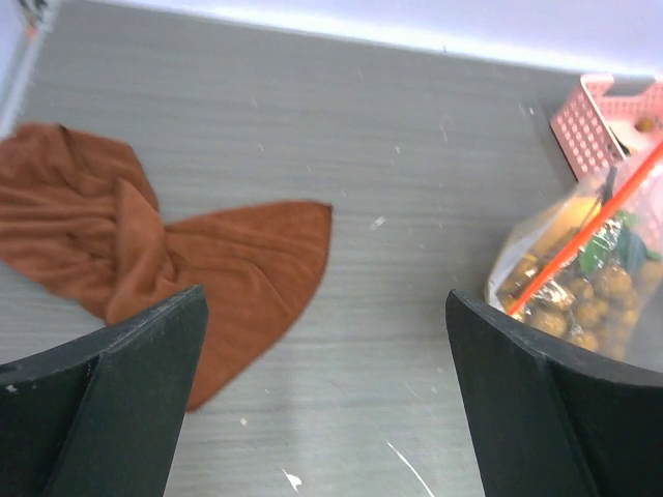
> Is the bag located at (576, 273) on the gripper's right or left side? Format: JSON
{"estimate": "right"}
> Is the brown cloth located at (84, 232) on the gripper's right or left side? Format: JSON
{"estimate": "left"}
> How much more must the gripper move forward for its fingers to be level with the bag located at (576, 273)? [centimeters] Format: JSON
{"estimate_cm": 11.7}
